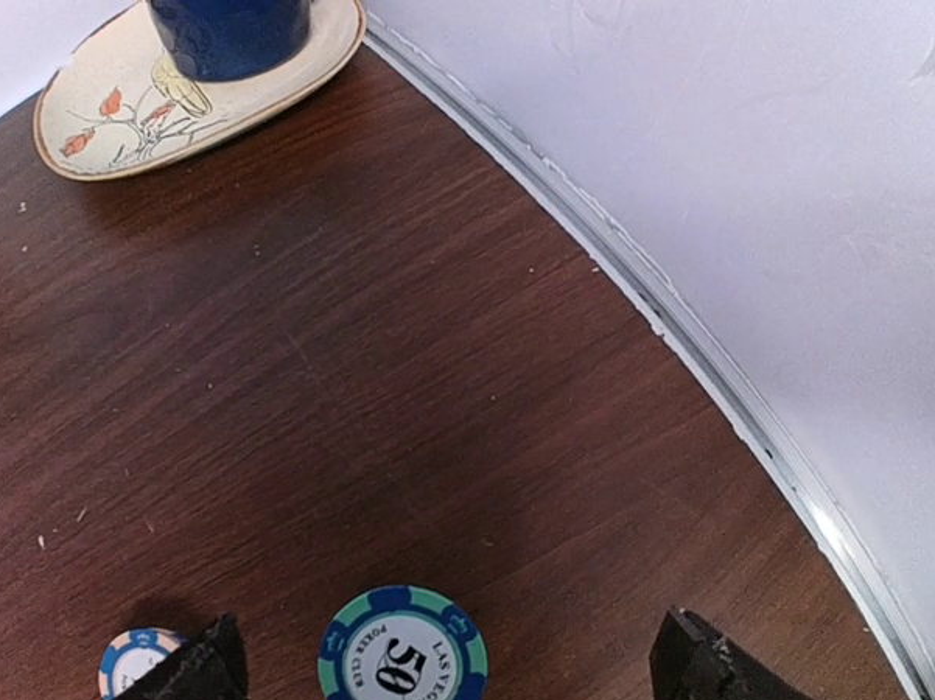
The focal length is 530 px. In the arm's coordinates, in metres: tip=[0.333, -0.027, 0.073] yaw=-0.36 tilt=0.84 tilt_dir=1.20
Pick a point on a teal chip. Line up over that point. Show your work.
Teal chip: at (402, 661)
Spot straight below the gripper: (453, 642)
Error right in the picture ≈ -0.012 m
Error up in the picture ≈ -0.005 m
Picture right, in the arm's axes = (cos(yaw), sin(yaw)) = (cos(-0.36), sin(-0.36)) = (0.936, -0.352)
Picture up, in the arm's axes = (-sin(yaw), cos(yaw)) = (0.352, 0.936)
Move = error right * picture right + error up * picture up = -0.012 * (0.936, -0.352) + (-0.005) * (0.352, 0.936) = (-0.013, 0.000) m
Target = tip + move = (0.333, -0.027) + (-0.013, 0.000) = (0.320, -0.027) m
Distance to move = sqrt((-0.013)^2 + 0.000^2) = 0.013 m
Lined up before the move (within 0.02 m)? 0.013 < 0.02, so yes
